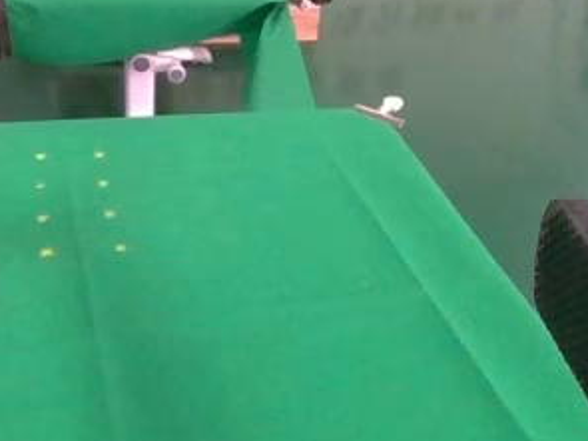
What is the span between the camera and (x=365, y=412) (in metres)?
0.716

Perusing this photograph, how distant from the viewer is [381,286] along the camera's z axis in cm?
84.3

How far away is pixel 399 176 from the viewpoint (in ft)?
3.286

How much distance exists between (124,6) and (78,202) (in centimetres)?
62.0

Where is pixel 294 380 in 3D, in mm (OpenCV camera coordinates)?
(-2, 132, 735)

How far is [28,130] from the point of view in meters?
1.036

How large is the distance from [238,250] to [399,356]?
19.8 centimetres

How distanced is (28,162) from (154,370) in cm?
36.2

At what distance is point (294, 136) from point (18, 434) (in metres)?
0.519

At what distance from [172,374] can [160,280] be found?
0.123 m

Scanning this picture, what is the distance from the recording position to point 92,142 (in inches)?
40.17

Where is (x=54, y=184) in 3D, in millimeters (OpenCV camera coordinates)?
(-266, -40, 941)

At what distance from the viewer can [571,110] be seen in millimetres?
2342

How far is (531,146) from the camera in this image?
2197mm

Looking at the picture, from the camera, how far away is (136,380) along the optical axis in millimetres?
718

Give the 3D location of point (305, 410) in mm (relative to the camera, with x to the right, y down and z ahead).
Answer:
(8, 152, 712)

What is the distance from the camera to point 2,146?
100.4 centimetres

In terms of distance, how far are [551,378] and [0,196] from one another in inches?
22.68
